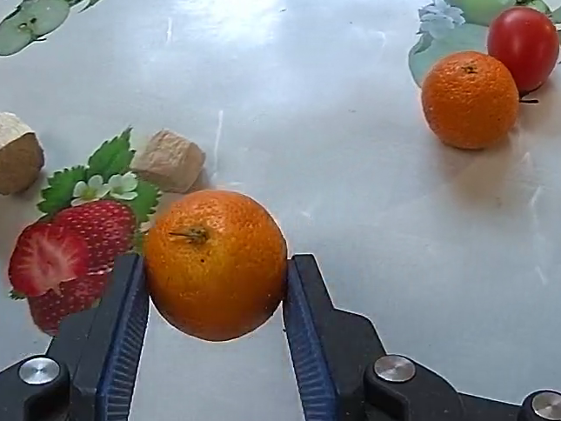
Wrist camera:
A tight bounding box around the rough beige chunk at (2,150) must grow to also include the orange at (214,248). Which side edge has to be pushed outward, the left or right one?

right

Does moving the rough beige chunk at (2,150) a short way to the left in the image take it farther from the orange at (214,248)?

yes

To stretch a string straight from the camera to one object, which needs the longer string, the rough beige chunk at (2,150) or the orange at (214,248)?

the rough beige chunk

